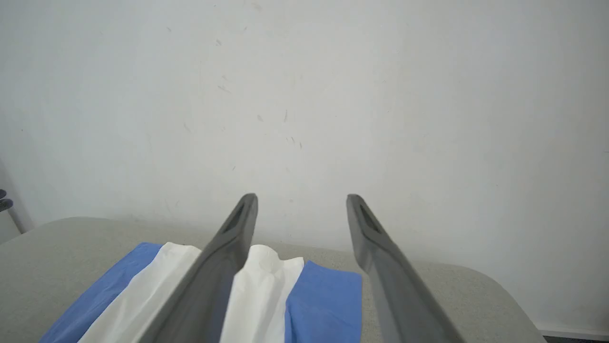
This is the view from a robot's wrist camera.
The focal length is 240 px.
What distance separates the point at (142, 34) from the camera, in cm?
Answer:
I'd say 50.4 centimetres.
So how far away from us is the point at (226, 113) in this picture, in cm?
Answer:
Roughly 52.8 centimetres from the viewpoint.
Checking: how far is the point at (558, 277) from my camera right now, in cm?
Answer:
Estimated at 52.9 centimetres.
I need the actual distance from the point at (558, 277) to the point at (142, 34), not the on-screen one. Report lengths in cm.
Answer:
Best guess: 112.1 centimetres.
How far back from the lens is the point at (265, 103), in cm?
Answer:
It's roughly 50.1 centimetres from the lens.
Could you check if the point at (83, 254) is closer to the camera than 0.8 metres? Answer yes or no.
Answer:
Yes
